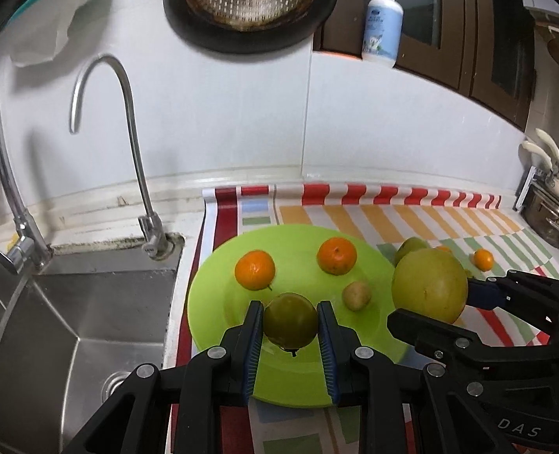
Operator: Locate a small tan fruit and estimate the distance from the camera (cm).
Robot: x=356, y=295, 21 cm
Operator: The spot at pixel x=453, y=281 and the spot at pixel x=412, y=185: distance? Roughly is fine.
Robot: About 36 cm.
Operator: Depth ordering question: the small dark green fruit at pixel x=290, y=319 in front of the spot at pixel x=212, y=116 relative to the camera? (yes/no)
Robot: yes
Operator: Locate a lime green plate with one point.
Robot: x=211, y=293
